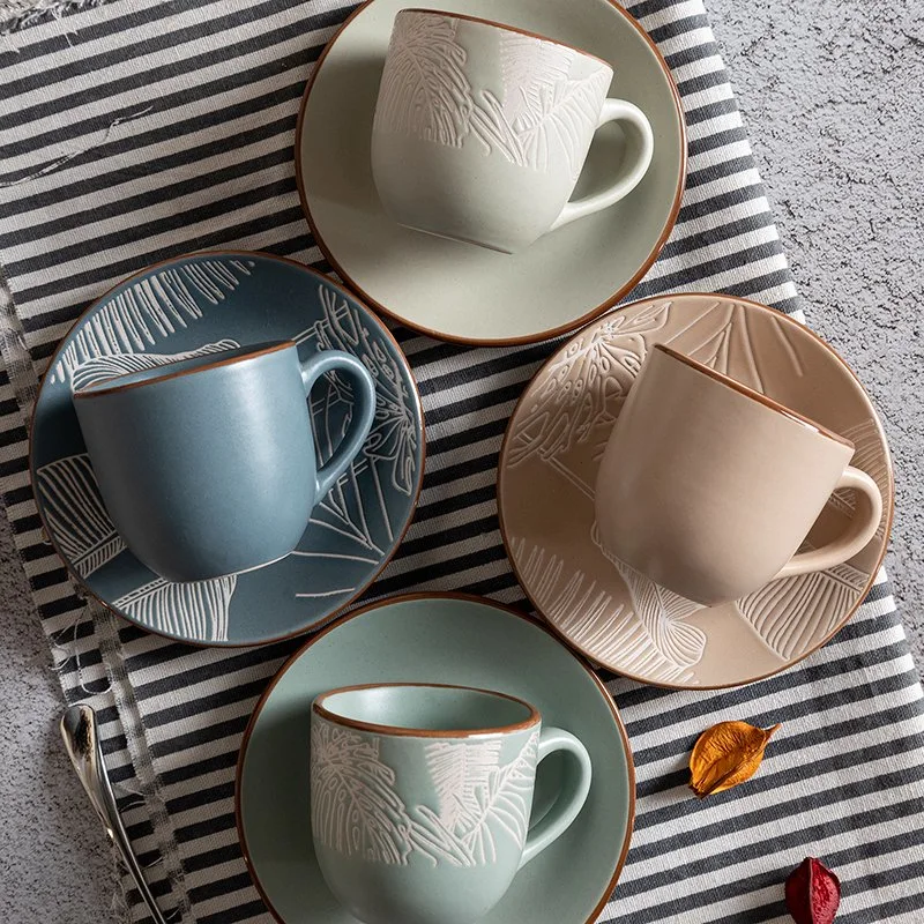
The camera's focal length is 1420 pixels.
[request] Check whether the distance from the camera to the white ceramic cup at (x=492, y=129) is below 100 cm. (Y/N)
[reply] Y
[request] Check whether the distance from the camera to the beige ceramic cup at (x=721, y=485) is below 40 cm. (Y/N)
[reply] N
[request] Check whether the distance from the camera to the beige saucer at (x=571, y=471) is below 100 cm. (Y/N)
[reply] Y
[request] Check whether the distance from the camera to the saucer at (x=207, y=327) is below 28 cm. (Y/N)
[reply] N
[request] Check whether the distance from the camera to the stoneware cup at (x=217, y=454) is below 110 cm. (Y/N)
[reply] Y
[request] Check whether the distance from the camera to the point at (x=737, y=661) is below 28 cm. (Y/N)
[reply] N
